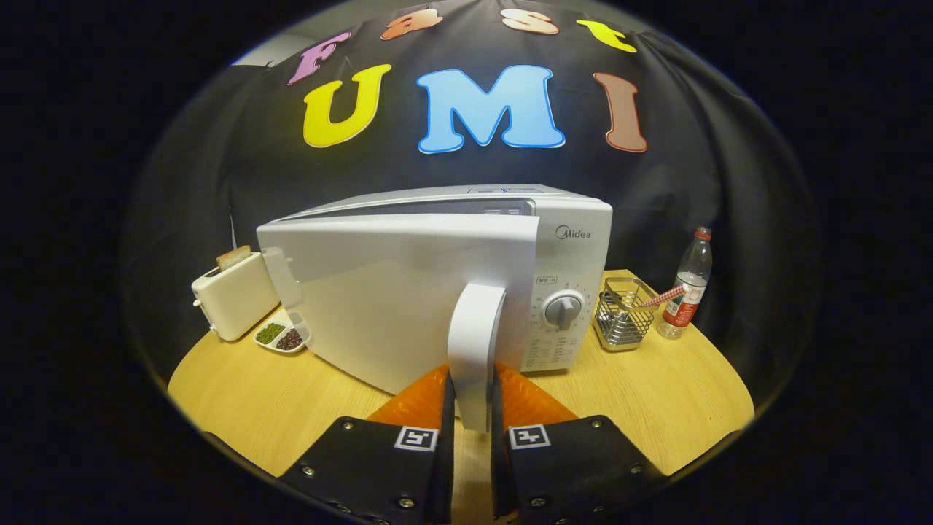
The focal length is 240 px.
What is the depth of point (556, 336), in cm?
24.2
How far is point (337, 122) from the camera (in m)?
0.45
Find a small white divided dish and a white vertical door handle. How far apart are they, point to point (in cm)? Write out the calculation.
Small white divided dish: at (278, 332), depth ≈ 34.8 cm
White vertical door handle: at (475, 343), depth ≈ 10.5 cm
Difference in the image plane ≈ 41.1 cm
Depth difference = 34.8 - 10.5 = 24.3 cm
Straight-line distance = sqrt(difference in the image plane^2 + depth difference^2) = sqrt(41.1^2 + 24.3^2) = 47.7 cm
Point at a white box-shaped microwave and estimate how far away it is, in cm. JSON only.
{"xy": [568, 219], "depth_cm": 17.8}
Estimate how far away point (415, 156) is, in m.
0.50
